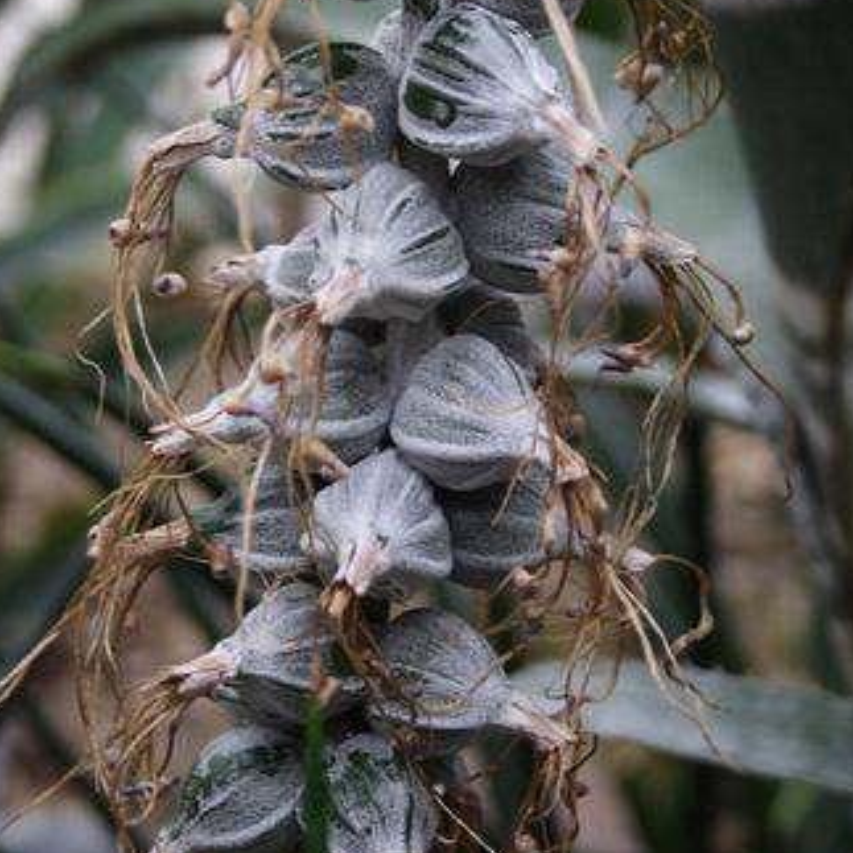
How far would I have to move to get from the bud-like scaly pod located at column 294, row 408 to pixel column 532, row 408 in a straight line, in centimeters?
Best guess: 3.0 cm.
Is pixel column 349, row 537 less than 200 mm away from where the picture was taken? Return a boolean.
false
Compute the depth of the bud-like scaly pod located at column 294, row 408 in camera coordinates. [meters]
Approximately 0.382 m.
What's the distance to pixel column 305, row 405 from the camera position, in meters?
Roughly 0.380 m from the viewpoint.
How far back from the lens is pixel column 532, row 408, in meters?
0.377 m from the camera.
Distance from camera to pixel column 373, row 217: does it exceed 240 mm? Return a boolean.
true
